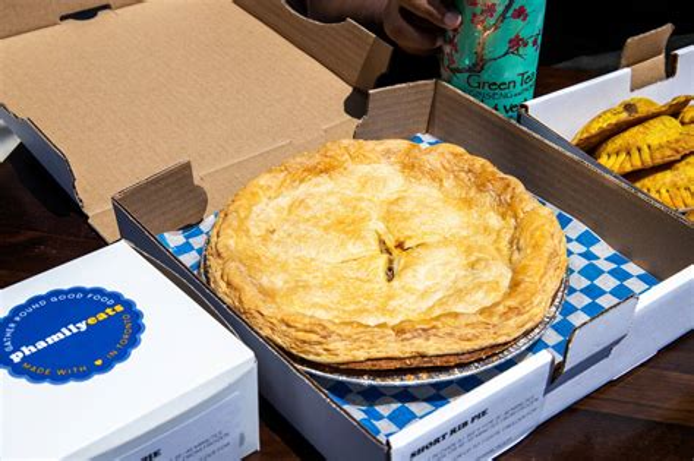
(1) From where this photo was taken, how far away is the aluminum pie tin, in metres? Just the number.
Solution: 0.765
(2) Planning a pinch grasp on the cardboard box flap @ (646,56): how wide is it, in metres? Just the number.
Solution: 0.034
